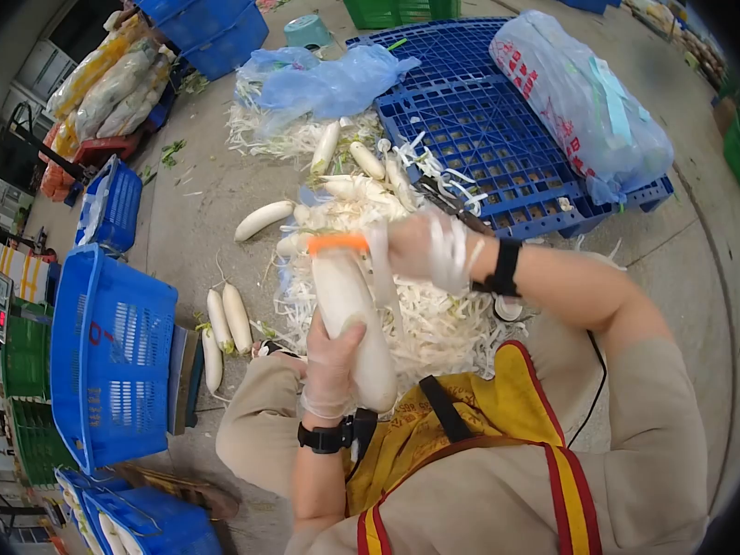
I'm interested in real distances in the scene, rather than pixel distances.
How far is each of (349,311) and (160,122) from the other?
2405 mm

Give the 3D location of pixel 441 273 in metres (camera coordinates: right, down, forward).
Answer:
(0.074, -0.004, 0.291)

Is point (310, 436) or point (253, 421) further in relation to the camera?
point (253, 421)

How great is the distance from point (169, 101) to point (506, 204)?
2.61m

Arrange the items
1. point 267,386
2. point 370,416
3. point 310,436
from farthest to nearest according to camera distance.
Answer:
point 267,386 > point 370,416 > point 310,436

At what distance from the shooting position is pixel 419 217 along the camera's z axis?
29.5 centimetres

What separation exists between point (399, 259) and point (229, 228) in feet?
3.03

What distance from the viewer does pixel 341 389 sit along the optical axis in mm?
309

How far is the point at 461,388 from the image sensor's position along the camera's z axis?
1.549ft

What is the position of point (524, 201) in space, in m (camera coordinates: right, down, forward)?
(0.406, -0.200, 0.651)

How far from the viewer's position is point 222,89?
54.41 inches

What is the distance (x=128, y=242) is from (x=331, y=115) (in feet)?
4.21

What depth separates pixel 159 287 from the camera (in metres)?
0.71

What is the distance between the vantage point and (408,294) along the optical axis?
712mm

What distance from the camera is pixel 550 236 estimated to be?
759 mm

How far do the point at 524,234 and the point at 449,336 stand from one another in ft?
1.03

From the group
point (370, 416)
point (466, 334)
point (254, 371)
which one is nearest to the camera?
point (370, 416)

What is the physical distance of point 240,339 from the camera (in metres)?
0.81

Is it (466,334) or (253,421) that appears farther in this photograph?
(466,334)

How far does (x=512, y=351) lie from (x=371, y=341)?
0.767 feet

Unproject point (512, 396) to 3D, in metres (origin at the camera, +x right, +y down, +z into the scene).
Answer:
(0.210, 0.171, 0.352)

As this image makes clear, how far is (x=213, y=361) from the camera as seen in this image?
2.660ft
